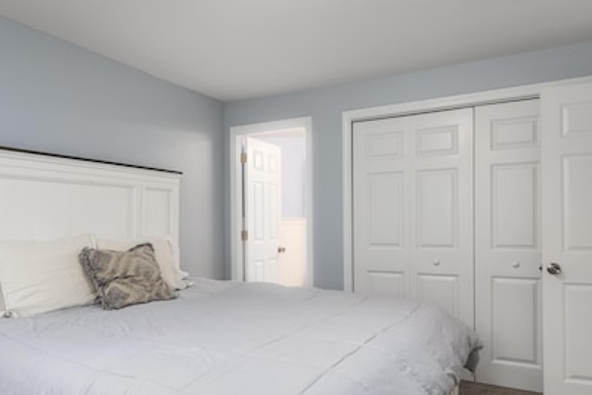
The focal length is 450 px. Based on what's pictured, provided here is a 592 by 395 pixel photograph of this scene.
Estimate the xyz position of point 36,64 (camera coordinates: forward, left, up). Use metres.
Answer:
(2.76, 1.61, 0.82)

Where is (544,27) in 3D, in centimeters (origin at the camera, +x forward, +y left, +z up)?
(299, -151, 103)

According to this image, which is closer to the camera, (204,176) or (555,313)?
(555,313)

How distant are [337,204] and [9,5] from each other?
8.73 feet

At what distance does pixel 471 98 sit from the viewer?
138 inches

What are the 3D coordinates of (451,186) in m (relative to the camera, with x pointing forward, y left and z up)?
(3.60, -1.19, 0.07)

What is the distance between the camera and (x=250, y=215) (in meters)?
4.42

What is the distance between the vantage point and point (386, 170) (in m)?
3.83

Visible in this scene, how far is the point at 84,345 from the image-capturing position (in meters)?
1.50

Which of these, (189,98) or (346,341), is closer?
(346,341)

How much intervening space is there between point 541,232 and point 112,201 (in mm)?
2993

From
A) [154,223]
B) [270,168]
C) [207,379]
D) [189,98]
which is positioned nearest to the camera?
[207,379]

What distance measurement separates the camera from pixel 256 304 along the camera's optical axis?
239cm

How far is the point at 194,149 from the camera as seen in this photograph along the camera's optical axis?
4.07 metres

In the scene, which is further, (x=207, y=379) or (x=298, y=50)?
(x=298, y=50)

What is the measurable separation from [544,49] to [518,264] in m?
1.50

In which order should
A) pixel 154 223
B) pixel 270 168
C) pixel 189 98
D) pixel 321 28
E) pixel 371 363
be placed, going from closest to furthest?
1. pixel 371 363
2. pixel 321 28
3. pixel 154 223
4. pixel 189 98
5. pixel 270 168

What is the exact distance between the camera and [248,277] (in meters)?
4.34

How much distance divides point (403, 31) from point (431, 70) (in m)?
0.78

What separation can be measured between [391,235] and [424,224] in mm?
270

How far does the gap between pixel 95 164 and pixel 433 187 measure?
2.53 meters

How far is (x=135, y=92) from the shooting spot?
346cm

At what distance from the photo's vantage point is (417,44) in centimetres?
320
